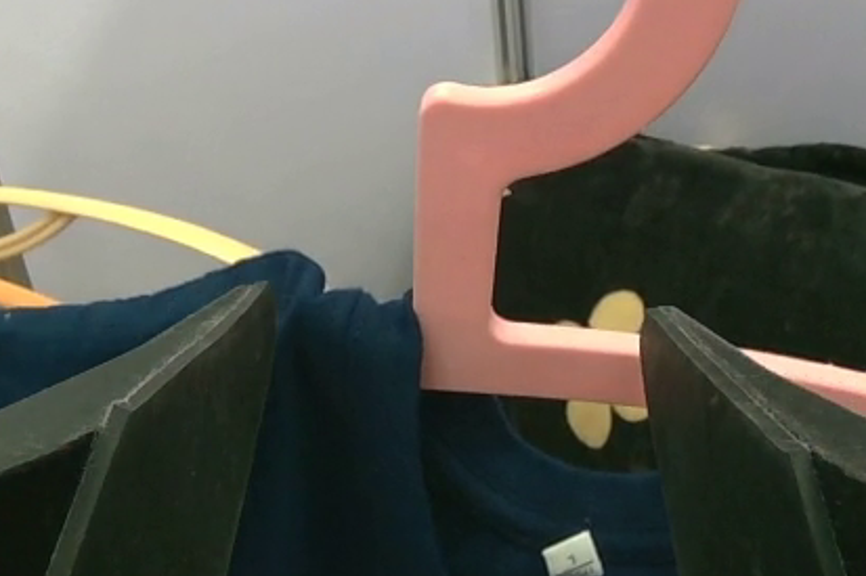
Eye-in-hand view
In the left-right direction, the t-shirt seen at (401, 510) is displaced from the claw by 1.0 centimetres to the left.
